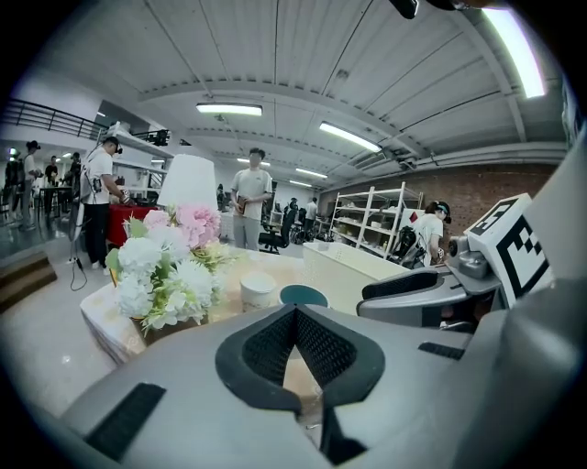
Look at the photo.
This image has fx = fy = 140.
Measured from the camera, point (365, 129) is 2.133 m away.
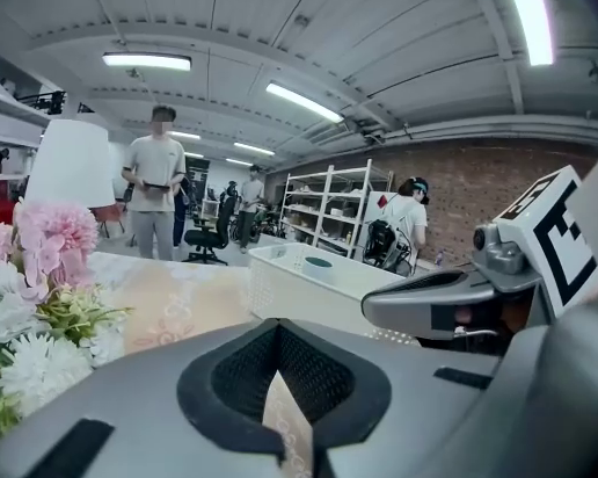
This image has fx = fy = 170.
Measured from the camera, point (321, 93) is 2.293 m away.
